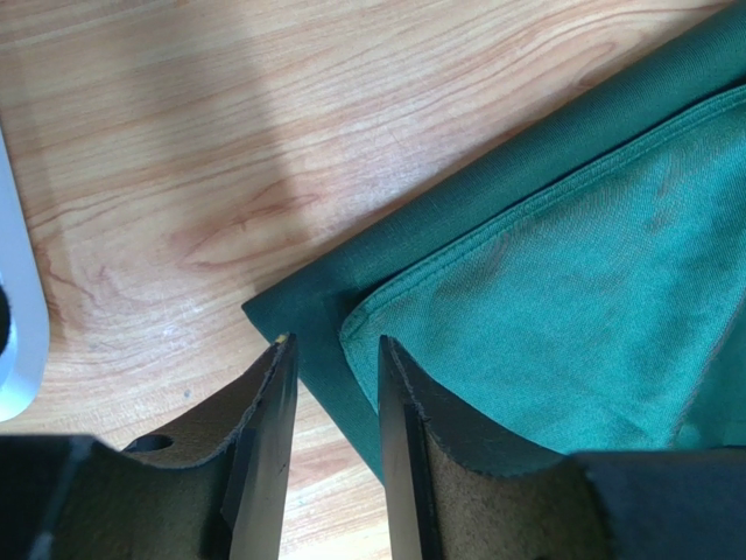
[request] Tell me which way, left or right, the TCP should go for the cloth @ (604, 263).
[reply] right
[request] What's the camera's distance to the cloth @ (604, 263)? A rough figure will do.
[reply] 180 mm
